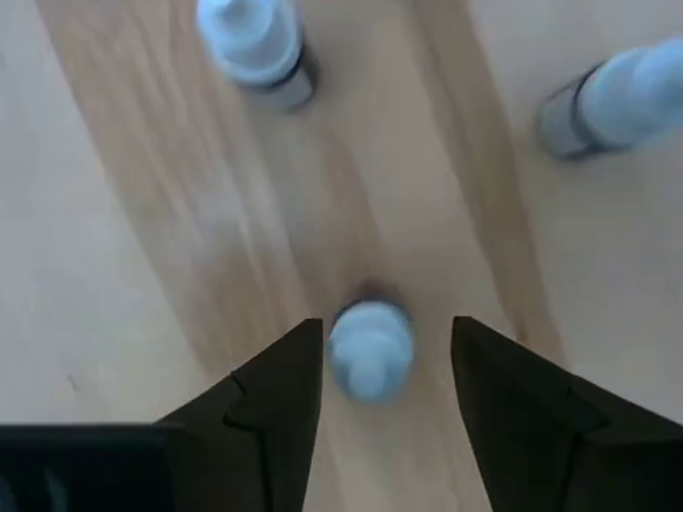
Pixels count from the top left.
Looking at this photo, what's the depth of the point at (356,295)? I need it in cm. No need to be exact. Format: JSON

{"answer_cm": 13}

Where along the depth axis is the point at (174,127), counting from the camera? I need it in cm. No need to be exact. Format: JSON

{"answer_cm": 13}

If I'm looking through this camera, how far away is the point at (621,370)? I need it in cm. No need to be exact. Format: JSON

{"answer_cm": 12}

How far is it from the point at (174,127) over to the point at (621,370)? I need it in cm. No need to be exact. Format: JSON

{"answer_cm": 14}

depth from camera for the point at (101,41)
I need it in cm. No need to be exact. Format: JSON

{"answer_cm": 13}

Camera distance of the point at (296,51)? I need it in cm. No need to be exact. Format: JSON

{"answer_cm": 10}

